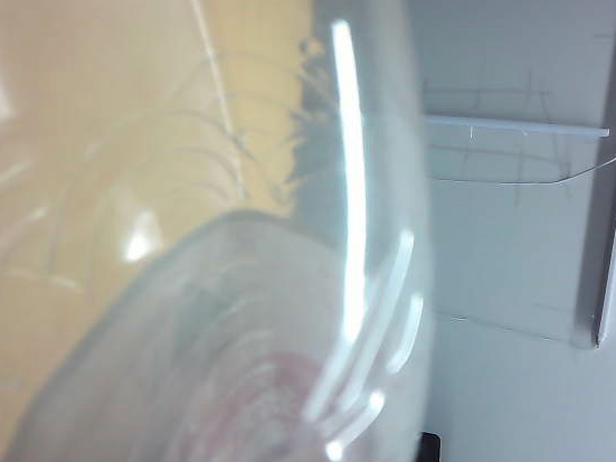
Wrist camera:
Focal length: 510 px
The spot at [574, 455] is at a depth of 1.6 meters.
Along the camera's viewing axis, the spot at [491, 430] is 1.6 meters out.
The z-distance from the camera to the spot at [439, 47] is 1.6 meters.
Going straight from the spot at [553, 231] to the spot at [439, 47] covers 0.7 meters.
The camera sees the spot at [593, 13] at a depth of 1.5 meters.
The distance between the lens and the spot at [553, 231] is 1.5 meters.
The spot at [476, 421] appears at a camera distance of 1.6 meters.
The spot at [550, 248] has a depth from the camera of 1.5 meters.
